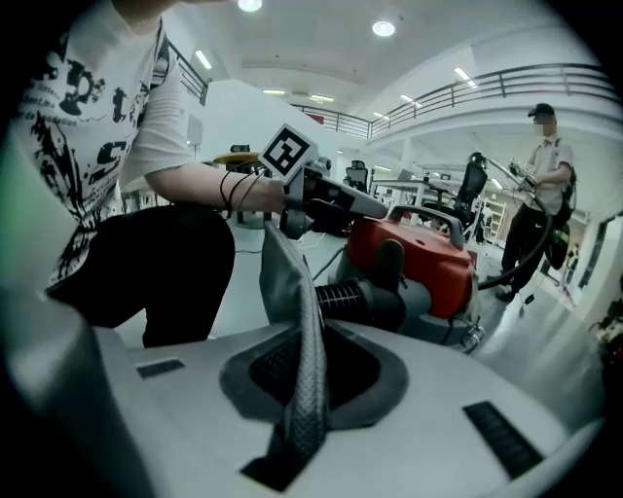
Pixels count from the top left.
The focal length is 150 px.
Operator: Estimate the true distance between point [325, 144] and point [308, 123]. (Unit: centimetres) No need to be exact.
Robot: 81cm
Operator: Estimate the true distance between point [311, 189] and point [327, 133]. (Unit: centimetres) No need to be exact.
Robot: 488cm
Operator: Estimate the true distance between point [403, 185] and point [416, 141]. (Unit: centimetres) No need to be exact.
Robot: 339cm
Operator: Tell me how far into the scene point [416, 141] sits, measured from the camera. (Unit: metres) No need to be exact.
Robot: 3.38m
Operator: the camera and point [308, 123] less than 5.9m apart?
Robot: yes
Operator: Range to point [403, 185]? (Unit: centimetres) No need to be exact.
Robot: 178cm
